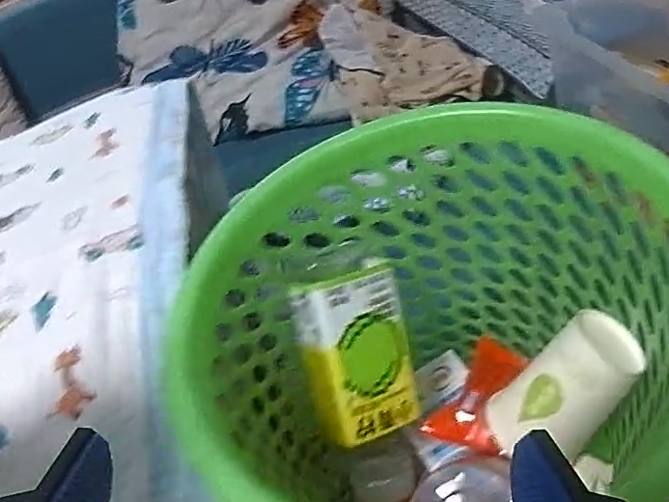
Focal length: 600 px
Question: At what distance from the camera does the white paper cup appear (m)? Just the number.
Answer: 0.301

Question: How broad is the yellow-green labelled bottle (m)? Just the number.
Answer: 0.061

Question: distance from camera to the yellow-green labelled bottle (m)? Just the number.
Answer: 0.332

Question: Report the depth value at the orange wrapper. Give it in m. Just the number.
Answer: 0.357

